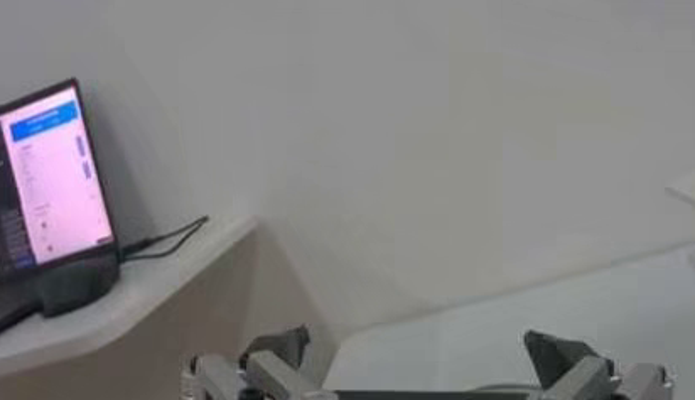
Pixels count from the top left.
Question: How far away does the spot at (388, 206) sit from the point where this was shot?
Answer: 29.0 inches

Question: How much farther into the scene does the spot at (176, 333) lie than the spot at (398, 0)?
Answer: 7.0 inches

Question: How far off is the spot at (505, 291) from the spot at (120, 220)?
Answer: 21.9 inches

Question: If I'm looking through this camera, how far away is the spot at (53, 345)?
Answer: 18.6 inches

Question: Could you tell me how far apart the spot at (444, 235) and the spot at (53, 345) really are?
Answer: 17.9 inches

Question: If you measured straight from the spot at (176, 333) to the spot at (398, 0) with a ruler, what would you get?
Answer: 22.7 inches

